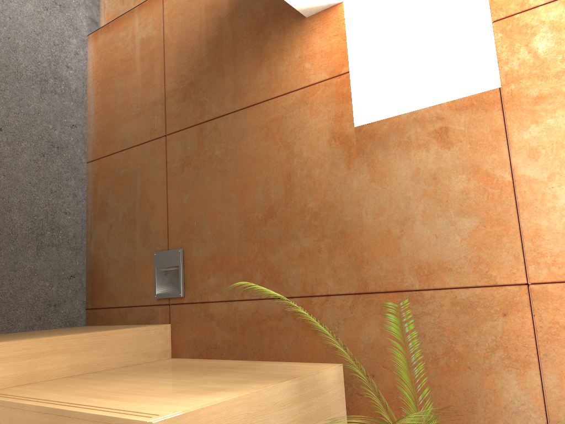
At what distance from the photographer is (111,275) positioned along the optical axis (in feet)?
9.93

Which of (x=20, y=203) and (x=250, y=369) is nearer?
(x=250, y=369)

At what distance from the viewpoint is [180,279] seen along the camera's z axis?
8.67 ft

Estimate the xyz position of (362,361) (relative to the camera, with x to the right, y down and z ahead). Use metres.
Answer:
(0.33, 0.61, 2.00)

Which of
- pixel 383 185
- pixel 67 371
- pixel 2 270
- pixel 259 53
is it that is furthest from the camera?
pixel 2 270

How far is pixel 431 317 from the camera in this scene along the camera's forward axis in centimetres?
185

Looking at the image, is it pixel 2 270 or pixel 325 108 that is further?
pixel 2 270

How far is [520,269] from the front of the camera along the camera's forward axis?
1693 millimetres

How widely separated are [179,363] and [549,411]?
1.60m

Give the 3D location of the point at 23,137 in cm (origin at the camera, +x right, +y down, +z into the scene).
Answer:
(-158, -45, 298)

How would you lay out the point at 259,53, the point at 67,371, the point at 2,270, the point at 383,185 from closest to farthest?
the point at 383,185, the point at 67,371, the point at 259,53, the point at 2,270

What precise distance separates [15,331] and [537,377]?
2630mm

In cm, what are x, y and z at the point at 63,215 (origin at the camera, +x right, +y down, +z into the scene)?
(-140, 2, 311)

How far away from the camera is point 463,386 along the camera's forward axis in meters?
1.76

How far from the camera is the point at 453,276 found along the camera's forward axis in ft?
5.98

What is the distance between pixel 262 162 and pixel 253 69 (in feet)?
1.63

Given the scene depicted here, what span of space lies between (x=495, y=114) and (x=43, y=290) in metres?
2.63

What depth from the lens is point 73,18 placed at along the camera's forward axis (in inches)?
133

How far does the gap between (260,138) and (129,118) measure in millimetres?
1089

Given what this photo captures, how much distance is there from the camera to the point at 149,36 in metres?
3.04

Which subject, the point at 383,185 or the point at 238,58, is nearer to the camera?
the point at 383,185

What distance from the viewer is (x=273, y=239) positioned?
2.33 m

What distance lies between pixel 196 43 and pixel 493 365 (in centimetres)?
221
